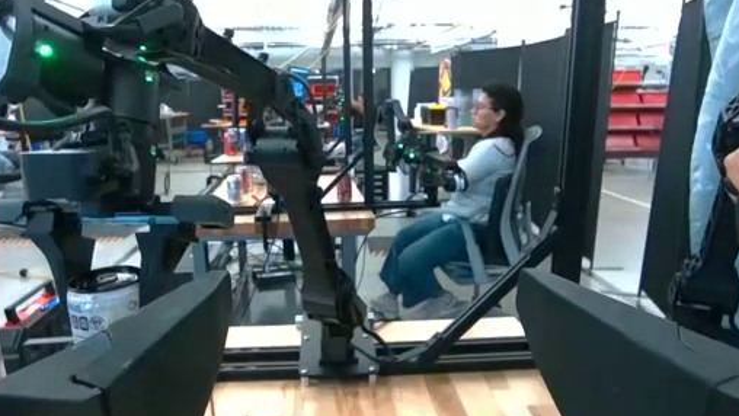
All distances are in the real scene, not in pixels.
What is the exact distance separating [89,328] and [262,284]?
271.9 cm

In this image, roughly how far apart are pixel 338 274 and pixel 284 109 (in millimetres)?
270

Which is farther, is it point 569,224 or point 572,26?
point 569,224

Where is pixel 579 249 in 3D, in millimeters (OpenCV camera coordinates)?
(320, 64, 743)

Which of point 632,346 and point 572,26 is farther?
point 572,26

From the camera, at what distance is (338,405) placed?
69.2cm

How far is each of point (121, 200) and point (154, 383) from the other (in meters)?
0.314

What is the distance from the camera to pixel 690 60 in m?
2.436

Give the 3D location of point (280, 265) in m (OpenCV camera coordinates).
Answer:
(-0.595, 0.379, 3.076)

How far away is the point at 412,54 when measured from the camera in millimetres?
4984

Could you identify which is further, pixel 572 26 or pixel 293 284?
pixel 293 284

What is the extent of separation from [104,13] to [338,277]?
46.4 centimetres

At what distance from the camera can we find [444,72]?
15.881ft

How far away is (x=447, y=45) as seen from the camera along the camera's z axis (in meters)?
4.882

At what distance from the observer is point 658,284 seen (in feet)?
9.031

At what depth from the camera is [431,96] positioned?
16.720 feet

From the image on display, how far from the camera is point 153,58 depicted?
0.371 m
